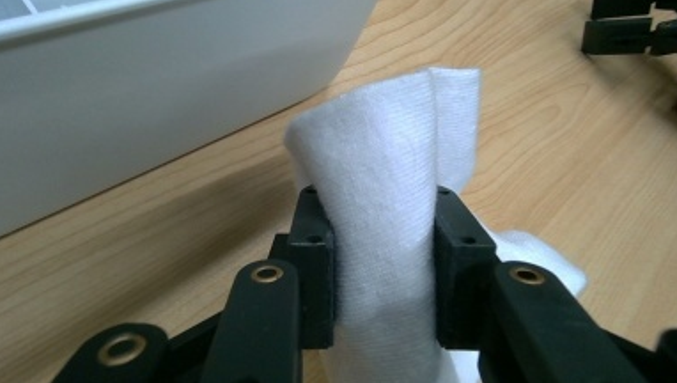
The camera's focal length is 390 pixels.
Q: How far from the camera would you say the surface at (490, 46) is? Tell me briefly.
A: 12.8 in from the camera.
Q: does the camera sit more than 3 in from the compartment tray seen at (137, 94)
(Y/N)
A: Y
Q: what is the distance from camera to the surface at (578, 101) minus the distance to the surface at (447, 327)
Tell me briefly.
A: 10.4 in more distance.
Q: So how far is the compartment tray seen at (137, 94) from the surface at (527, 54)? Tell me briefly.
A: approx 13.1 in
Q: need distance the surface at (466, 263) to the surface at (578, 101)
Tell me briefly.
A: The distance is about 13.5 in.
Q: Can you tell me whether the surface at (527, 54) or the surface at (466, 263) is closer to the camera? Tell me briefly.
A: I'd say the surface at (466, 263).
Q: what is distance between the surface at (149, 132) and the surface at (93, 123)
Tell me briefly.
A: That's roughly 1.1 in.
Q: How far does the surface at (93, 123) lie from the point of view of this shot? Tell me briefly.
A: Approximately 4.9 in.
